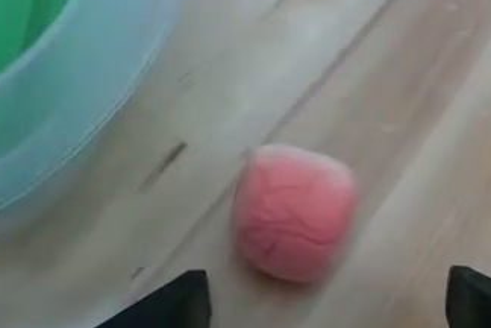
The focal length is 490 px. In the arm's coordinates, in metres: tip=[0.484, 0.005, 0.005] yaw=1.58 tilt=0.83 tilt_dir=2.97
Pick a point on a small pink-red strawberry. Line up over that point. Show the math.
Small pink-red strawberry: at (296, 213)
Going straight down, the gripper lands at: (315, 299)
Gap right in the image ≈ -0.009 m
Gap up in the image ≈ 0.012 m
Image right, in the arm's axes = (cos(yaw), sin(yaw)) = (cos(1.58), sin(1.58)) = (-0.009, 1.000)
Image up, in the arm's axes = (-sin(yaw), cos(yaw)) = (-1.000, -0.009)
Move = gap right · image right + gap up · image up = -0.009 · (-0.009, 1.000) + 0.012 · (-1.000, -0.009) = (-0.012, -0.009) m
Target = tip + move = (0.484, 0.005) + (-0.012, -0.009) = (0.472, -0.004) m
Distance to move = √((-0.012)² + (-0.009)²) = 0.015 m
Already lined up (within 0.02 m)? 0.015 < 0.02, so yes
